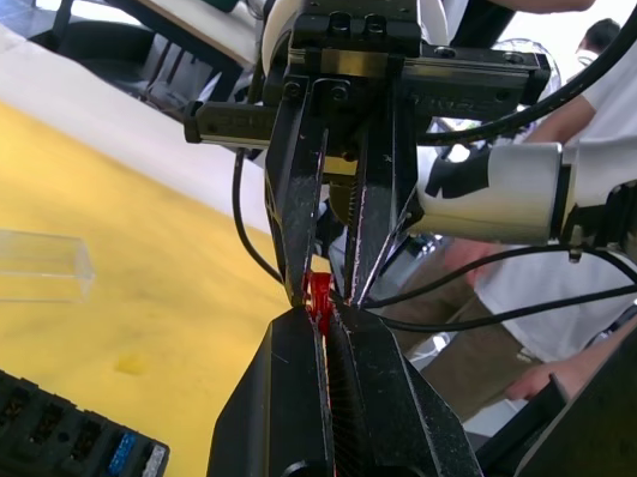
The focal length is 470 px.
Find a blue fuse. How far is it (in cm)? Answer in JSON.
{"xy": [124, 448], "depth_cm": 19.3}
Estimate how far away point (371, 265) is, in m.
0.119
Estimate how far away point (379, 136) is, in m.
0.134
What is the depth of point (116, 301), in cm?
30.2
